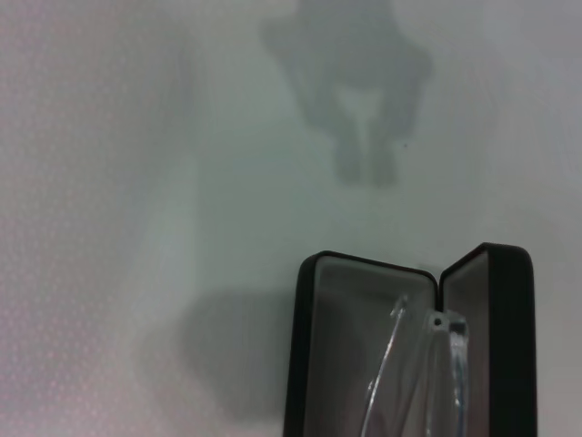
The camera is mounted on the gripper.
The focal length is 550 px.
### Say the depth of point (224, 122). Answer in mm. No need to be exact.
Around 248mm.

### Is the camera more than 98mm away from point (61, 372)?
Yes.

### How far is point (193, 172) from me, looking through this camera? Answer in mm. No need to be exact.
Estimated at 237mm.

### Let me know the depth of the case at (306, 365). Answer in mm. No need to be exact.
Roughly 227mm from the viewpoint.

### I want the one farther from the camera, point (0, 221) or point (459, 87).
Point (459, 87) sits farther back.

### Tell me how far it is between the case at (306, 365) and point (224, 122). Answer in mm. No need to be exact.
It comes to 112mm.

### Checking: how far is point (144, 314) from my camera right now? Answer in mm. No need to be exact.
It's about 216mm away.

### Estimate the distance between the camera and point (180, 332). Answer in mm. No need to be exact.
221mm, roughly.

